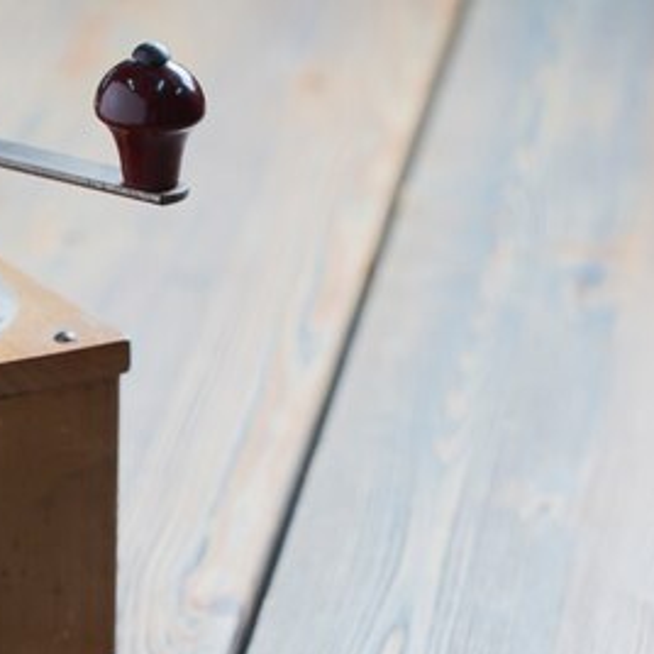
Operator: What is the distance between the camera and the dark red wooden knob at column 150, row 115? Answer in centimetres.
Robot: 92.5 centimetres
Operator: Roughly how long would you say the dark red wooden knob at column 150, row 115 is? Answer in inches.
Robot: 1.4 inches
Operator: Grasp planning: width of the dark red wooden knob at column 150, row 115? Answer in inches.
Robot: 1.0 inches
